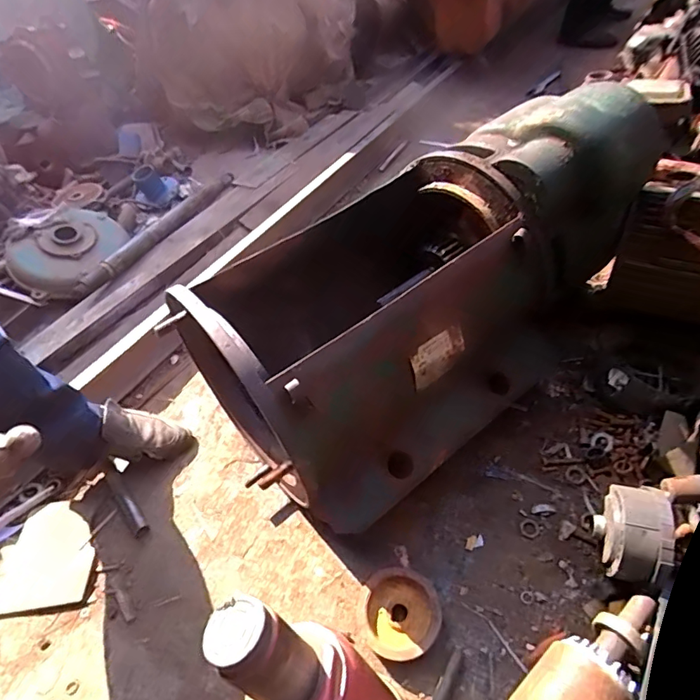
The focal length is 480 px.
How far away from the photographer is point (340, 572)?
2.509ft

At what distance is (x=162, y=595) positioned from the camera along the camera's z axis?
79.6 centimetres

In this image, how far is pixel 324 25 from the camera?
1.967 meters

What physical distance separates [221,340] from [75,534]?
0.585 m

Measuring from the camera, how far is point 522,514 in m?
0.783

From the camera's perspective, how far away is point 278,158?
1733mm

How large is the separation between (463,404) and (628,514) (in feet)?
0.888

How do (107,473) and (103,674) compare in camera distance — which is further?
(107,473)

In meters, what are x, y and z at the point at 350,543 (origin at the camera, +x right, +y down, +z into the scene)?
(0.002, 0.324, 0.812)

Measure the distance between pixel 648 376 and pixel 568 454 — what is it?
9.33 inches

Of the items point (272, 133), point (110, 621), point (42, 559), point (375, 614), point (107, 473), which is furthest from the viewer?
point (272, 133)

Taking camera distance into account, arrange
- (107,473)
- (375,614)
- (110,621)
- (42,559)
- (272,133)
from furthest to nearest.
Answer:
(272,133)
(107,473)
(42,559)
(110,621)
(375,614)

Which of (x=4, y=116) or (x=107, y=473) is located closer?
(x=107, y=473)

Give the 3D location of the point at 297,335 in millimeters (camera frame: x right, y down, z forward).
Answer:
(-97, -26, 885)

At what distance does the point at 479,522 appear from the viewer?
2.584 feet

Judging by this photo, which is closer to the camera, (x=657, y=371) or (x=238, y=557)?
(x=238, y=557)

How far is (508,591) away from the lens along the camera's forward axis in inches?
28.05

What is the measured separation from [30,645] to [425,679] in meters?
0.602

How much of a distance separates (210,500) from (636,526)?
0.683 m

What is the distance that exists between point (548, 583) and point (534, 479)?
0.165 m

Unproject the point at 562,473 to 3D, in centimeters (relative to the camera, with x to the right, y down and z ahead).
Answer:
(35.8, 20.8, 81.8)

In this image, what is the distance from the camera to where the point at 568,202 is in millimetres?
783

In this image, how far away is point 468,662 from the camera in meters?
0.661
